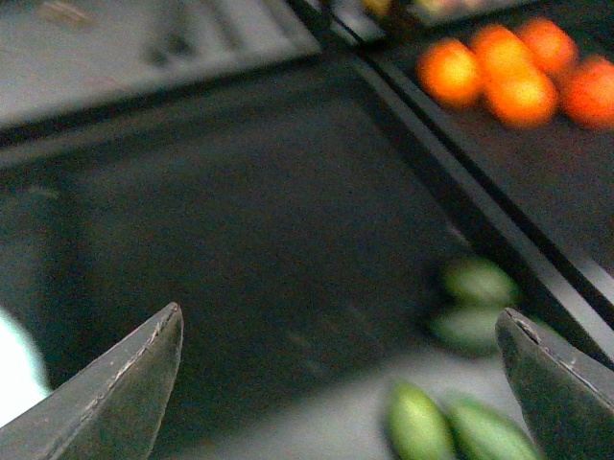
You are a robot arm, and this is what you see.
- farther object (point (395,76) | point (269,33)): point (269,33)
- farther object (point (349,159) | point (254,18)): point (254,18)
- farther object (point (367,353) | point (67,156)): point (67,156)
